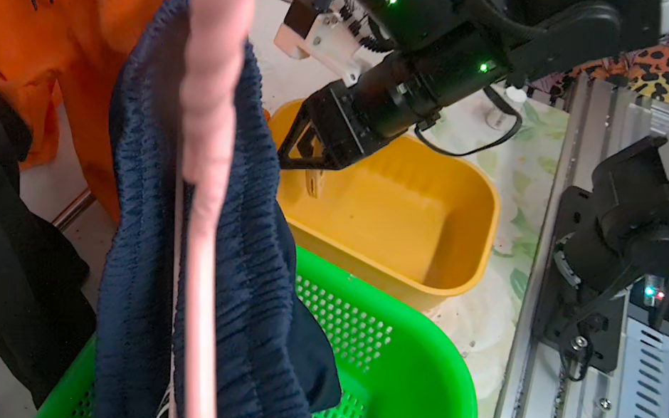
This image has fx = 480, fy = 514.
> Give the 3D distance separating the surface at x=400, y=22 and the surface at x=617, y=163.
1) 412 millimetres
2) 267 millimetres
2
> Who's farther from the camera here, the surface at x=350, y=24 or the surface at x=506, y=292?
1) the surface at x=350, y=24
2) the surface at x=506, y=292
2
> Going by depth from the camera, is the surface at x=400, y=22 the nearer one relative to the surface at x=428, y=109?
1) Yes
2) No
1
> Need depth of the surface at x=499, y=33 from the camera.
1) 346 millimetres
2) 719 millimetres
1
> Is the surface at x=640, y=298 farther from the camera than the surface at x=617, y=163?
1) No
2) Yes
2
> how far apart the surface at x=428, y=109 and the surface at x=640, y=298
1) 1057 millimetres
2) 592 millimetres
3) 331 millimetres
3
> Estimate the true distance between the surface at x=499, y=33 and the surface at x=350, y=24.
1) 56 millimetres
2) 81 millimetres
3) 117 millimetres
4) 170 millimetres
3
